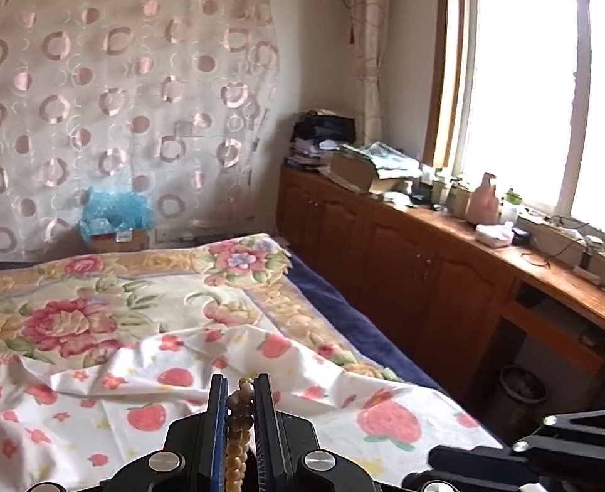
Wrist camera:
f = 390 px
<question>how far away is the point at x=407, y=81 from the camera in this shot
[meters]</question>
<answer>1.964 m.</answer>
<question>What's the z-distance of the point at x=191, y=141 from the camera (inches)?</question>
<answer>76.5 in.</answer>
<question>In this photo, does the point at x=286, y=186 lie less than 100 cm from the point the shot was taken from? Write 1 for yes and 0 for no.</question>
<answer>0</answer>
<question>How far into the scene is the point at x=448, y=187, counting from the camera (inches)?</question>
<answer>69.5 in.</answer>
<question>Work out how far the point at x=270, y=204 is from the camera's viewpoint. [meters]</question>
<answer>2.358 m.</answer>
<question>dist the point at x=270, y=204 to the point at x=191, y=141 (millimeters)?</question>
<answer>644 mm.</answer>
